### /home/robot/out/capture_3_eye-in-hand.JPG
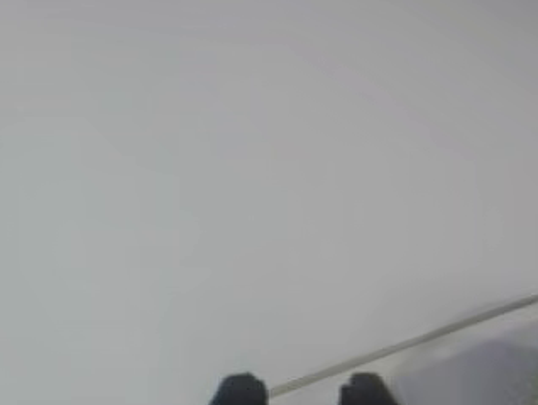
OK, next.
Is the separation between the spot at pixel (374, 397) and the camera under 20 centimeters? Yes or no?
Yes
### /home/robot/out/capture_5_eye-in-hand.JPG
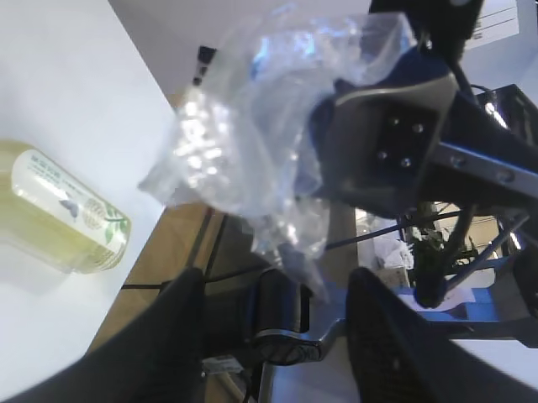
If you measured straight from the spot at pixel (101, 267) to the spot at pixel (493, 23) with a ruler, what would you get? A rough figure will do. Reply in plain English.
The distance separating the spot at pixel (101, 267) and the spot at pixel (493, 23) is roughly 233 centimeters.
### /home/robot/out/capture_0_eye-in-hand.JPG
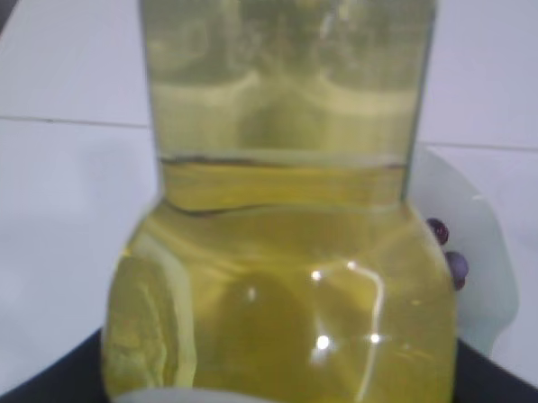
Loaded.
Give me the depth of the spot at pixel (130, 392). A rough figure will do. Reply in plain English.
The spot at pixel (130, 392) is at a depth of 7 centimeters.
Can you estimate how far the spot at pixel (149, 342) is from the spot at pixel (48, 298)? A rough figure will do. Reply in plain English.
Measured in 3D, the distance from the spot at pixel (48, 298) to the spot at pixel (149, 342) is 30 centimeters.
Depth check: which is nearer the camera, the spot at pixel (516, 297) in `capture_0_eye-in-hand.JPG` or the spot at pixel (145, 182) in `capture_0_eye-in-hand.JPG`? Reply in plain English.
Of the spot at pixel (516, 297) in `capture_0_eye-in-hand.JPG` and the spot at pixel (145, 182) in `capture_0_eye-in-hand.JPG`, nearest the camera position is the spot at pixel (516, 297) in `capture_0_eye-in-hand.JPG`.
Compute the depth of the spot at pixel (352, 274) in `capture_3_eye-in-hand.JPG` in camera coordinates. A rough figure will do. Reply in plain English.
Looking through the camera, the spot at pixel (352, 274) in `capture_3_eye-in-hand.JPG` is about 41 centimeters away.
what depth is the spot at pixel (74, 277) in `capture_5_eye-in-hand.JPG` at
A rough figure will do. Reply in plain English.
The scene depth at the spot at pixel (74, 277) in `capture_5_eye-in-hand.JPG` is 41 centimeters.
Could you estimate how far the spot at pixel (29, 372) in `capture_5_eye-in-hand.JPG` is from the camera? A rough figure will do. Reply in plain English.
From where the picture was taken, the spot at pixel (29, 372) in `capture_5_eye-in-hand.JPG` is about 34 centimeters away.
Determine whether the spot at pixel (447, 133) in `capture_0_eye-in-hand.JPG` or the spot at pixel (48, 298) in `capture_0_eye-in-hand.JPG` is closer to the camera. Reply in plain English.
Of the spot at pixel (447, 133) in `capture_0_eye-in-hand.JPG` and the spot at pixel (48, 298) in `capture_0_eye-in-hand.JPG`, nearest the camera position is the spot at pixel (48, 298) in `capture_0_eye-in-hand.JPG`.
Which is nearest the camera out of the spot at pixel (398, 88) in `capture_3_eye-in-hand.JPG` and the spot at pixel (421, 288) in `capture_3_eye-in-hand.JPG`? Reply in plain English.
Of the spot at pixel (398, 88) in `capture_3_eye-in-hand.JPG` and the spot at pixel (421, 288) in `capture_3_eye-in-hand.JPG`, the shallower in depth is the spot at pixel (421, 288) in `capture_3_eye-in-hand.JPG`.
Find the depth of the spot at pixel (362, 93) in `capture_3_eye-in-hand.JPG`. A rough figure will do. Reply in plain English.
The spot at pixel (362, 93) in `capture_3_eye-in-hand.JPG` appears at a camera distance of 54 centimeters.
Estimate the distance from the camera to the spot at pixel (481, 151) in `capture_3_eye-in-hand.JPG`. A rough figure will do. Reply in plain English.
By my estimate, the spot at pixel (481, 151) in `capture_3_eye-in-hand.JPG` is 50 centimeters from the camera.
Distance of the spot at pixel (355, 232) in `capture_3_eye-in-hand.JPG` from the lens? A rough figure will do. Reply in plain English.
Relative to the camera, the spot at pixel (355, 232) in `capture_3_eye-in-hand.JPG` sits at a depth of 43 centimeters.
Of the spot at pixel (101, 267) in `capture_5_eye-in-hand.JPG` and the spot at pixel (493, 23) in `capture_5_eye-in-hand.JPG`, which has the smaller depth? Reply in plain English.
Between the spot at pixel (101, 267) in `capture_5_eye-in-hand.JPG` and the spot at pixel (493, 23) in `capture_5_eye-in-hand.JPG`, the one closer to the camera is the spot at pixel (101, 267) in `capture_5_eye-in-hand.JPG`.
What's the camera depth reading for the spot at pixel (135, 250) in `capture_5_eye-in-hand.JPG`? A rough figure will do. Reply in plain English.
The photo places the spot at pixel (135, 250) in `capture_5_eye-in-hand.JPG` at a depth of 50 centimeters.
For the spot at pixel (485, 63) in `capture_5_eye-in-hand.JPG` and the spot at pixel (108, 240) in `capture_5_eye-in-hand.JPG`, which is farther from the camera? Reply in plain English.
Between the spot at pixel (485, 63) in `capture_5_eye-in-hand.JPG` and the spot at pixel (108, 240) in `capture_5_eye-in-hand.JPG`, the one lying at greater depth is the spot at pixel (485, 63) in `capture_5_eye-in-hand.JPG`.
